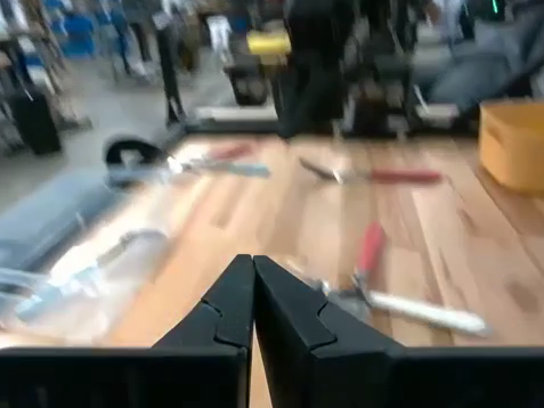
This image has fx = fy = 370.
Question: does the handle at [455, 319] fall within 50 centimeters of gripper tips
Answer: yes

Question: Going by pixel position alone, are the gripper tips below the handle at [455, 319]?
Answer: no

